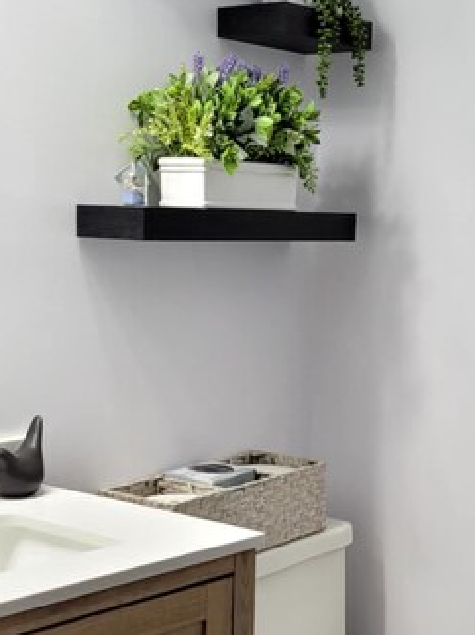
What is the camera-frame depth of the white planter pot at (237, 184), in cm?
219.3
